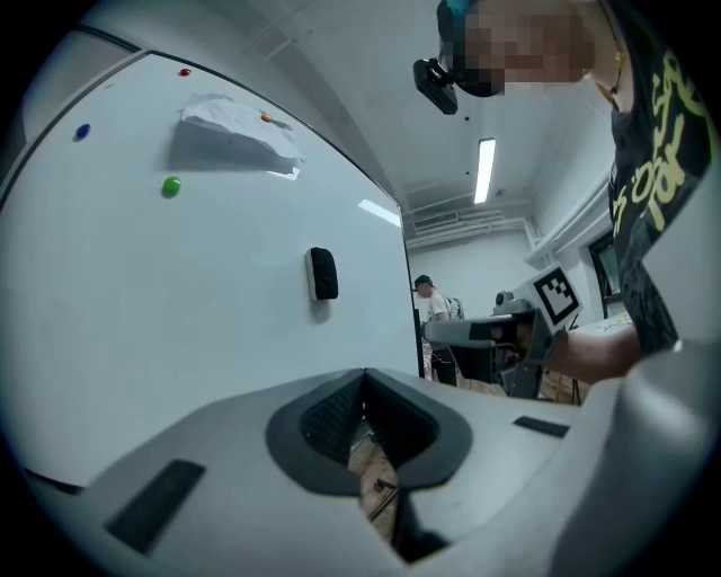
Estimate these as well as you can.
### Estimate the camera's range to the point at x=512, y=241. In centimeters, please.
280.7 centimeters

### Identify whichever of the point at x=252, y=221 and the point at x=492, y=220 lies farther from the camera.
the point at x=492, y=220

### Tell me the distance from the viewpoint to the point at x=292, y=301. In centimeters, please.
30.4 centimeters

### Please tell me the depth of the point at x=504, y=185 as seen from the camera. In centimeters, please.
238.4 centimeters

